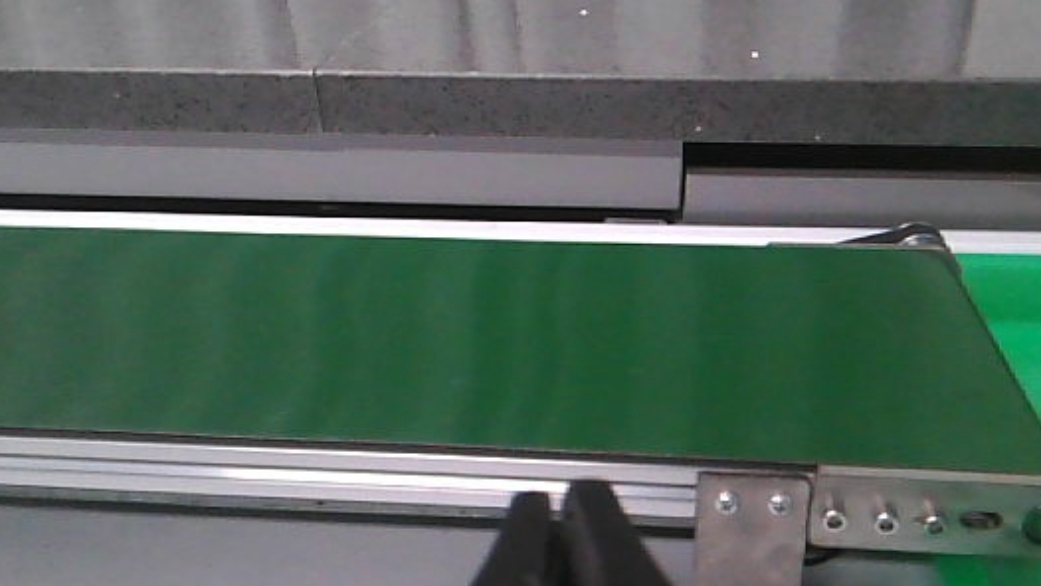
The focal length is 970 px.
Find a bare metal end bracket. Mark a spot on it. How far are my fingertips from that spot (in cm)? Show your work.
Where the fingertips would meet: at (579, 561), depth ≈ 11.7 cm
Bare metal end bracket: at (751, 515), depth ≈ 30.0 cm
Ahead = object depth − fingertip depth = 30.0 − 11.7 = 18.3 cm
Right of the fingertips ≈ 5.7 cm
Down from the fingertips ≈ 3.6 cm
Distance = √(ahead² + right² + down²) = √(18.3² + 5.7² + 3.6²) = 19.5 cm
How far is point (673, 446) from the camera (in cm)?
30.3
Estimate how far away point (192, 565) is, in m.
0.36
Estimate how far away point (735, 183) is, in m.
0.60
